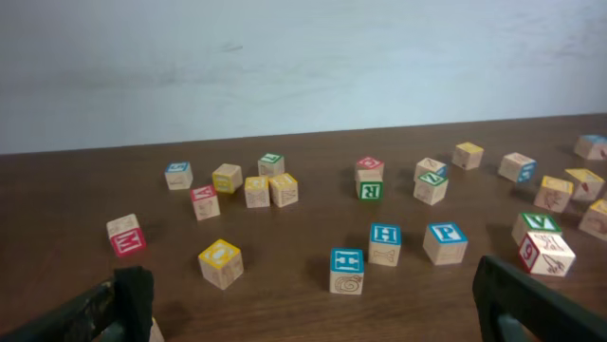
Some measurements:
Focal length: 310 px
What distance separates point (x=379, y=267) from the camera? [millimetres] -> 320 millimetres
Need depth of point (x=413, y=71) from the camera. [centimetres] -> 59.5 centimetres
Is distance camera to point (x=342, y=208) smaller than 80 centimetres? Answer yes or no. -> yes
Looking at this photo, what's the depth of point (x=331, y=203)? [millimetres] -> 419 millimetres
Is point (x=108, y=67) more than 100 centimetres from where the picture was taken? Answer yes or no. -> no
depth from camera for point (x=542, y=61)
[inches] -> 24.2 inches
